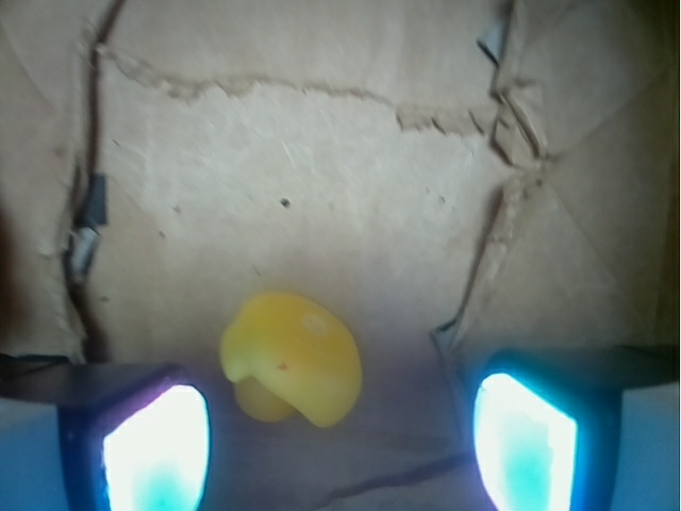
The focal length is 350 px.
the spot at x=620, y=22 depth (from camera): 82 millimeters
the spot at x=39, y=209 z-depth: 87 millimeters
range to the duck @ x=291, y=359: 79 millimeters
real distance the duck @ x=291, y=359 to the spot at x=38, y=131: 88 millimeters
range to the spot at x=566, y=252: 91 millimeters
